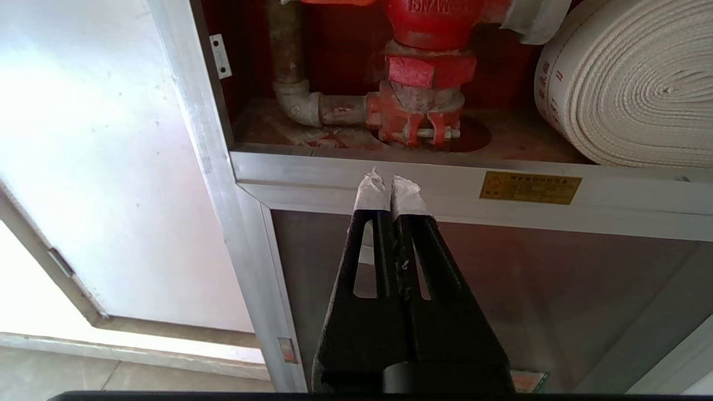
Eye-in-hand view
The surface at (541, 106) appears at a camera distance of 41.1 cm.
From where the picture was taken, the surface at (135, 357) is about 118.6 cm away.
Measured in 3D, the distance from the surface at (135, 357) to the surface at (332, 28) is 125.7 cm.
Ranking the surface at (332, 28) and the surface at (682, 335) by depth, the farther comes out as the surface at (682, 335).
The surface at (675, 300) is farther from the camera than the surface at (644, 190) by 9.3 cm.
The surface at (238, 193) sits 42.3 cm from the camera.
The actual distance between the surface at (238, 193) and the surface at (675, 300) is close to 54.4 cm.
